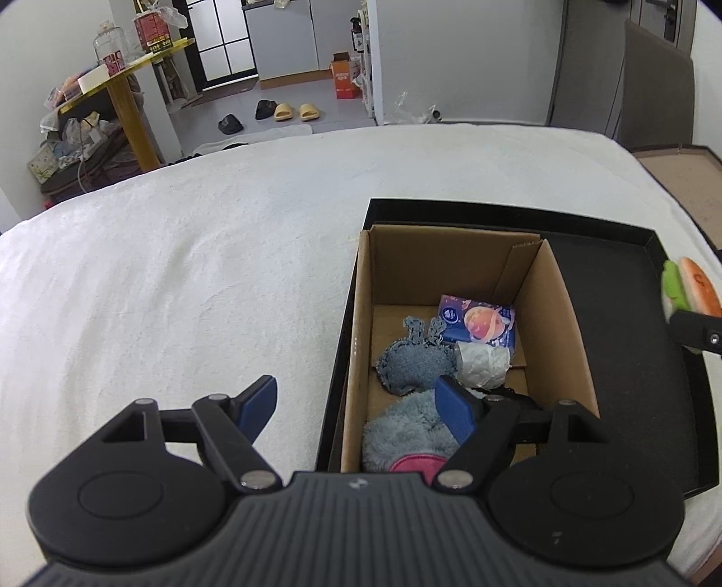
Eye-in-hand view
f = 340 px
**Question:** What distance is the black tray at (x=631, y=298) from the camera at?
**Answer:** About 304 mm

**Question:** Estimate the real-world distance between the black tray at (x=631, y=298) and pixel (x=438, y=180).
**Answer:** About 323 mm

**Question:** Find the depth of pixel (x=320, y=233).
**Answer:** About 420 mm

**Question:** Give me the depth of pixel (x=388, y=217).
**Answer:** About 408 mm

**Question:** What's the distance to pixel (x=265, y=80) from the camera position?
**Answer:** About 2148 mm

